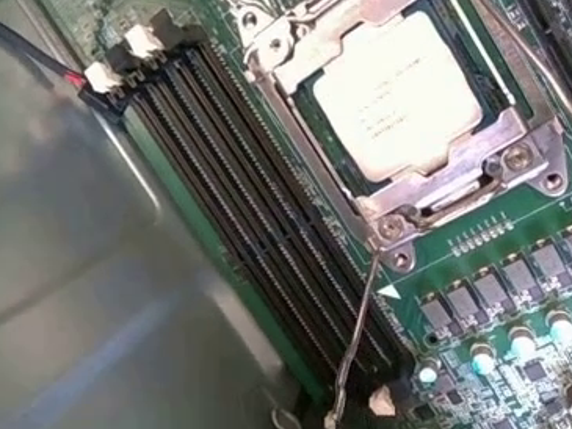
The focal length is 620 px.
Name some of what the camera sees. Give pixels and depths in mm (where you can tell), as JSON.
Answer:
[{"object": "cpu", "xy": [398, 93], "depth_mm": 191}, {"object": "metal bracket", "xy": [517, 158], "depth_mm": 187}, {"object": "thin wire lever", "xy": [359, 326]}]

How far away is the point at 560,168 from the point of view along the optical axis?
0.19 metres

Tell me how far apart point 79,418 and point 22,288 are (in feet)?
0.12

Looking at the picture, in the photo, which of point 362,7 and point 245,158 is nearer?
point 362,7

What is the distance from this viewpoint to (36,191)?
18.7 cm

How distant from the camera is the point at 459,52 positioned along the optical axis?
7.36 inches

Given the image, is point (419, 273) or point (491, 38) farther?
point (419, 273)

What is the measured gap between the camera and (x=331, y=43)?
195mm

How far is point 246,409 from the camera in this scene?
8.59 inches

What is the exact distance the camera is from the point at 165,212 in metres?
0.23

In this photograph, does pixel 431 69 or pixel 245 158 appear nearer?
pixel 431 69

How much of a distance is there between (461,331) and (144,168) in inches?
5.12

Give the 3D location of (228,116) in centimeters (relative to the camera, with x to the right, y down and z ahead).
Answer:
(-2.0, -3.4, 22.1)

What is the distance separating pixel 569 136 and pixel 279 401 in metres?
0.14

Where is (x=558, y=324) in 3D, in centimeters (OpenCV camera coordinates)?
(9.0, 3.6, 19.5)

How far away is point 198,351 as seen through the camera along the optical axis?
0.695ft

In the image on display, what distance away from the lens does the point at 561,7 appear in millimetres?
175

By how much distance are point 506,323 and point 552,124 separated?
70 mm
